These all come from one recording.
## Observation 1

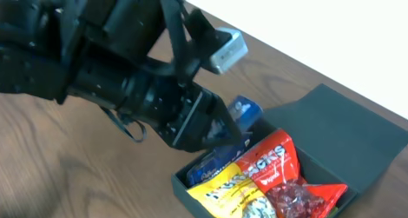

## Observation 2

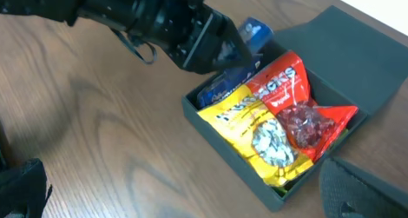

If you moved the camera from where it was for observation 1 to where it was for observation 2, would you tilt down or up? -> down
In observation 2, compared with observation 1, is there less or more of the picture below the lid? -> more
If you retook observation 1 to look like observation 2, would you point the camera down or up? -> down
